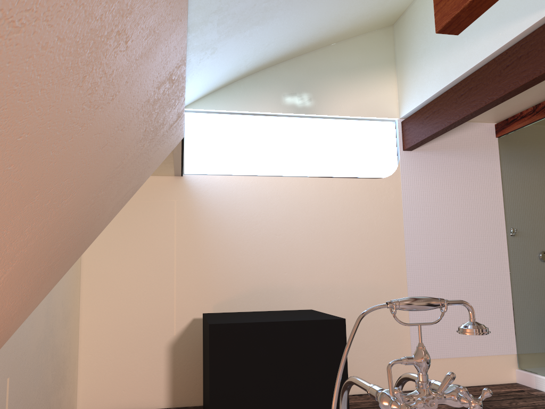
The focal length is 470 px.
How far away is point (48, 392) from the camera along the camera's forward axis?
2.90 m

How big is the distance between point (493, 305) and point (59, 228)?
14.2ft

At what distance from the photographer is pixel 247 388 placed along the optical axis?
2.89 m

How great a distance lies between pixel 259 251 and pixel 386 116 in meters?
1.80

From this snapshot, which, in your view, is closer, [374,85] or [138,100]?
[138,100]

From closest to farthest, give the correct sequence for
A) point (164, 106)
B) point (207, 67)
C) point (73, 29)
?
1. point (73, 29)
2. point (164, 106)
3. point (207, 67)

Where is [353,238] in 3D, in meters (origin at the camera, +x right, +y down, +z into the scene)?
(0.74, 0.14, 4.28)

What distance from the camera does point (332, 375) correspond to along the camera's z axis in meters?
2.99

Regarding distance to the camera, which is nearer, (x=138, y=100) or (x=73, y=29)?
(x=73, y=29)

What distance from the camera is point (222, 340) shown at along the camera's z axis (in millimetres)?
2877

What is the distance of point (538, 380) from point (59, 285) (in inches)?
159

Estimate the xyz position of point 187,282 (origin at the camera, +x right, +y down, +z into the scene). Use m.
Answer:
(-0.72, 0.50, 3.96)

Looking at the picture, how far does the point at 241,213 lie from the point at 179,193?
561 mm

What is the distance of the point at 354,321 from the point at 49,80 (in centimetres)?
388

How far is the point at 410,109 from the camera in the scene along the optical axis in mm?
4347

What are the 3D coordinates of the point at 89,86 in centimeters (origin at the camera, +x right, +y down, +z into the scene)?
(-28, -21, 72)

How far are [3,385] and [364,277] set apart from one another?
2950 millimetres

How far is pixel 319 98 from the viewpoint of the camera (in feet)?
14.5

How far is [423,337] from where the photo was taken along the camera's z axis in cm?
431

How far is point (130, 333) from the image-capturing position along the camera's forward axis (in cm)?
383

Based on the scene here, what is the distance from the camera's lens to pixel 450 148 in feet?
15.1

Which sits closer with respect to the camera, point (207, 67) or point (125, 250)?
point (207, 67)

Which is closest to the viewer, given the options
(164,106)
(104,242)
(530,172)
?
(164,106)
